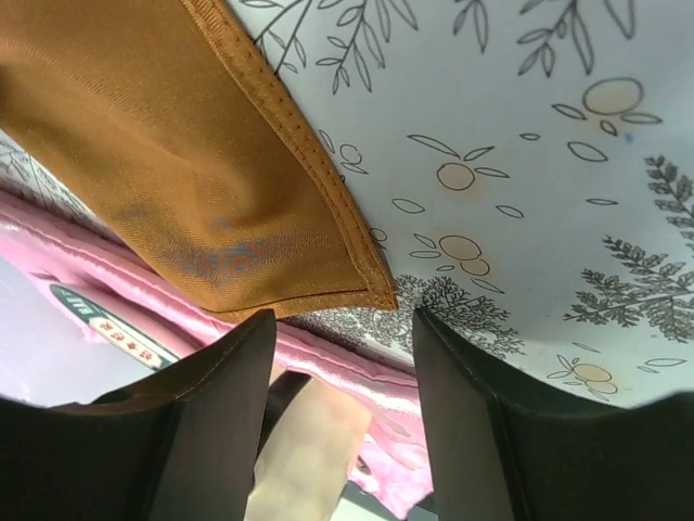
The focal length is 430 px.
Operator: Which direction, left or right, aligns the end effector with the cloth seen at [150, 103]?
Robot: left
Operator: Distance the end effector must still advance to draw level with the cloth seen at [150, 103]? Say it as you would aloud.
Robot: two centimetres
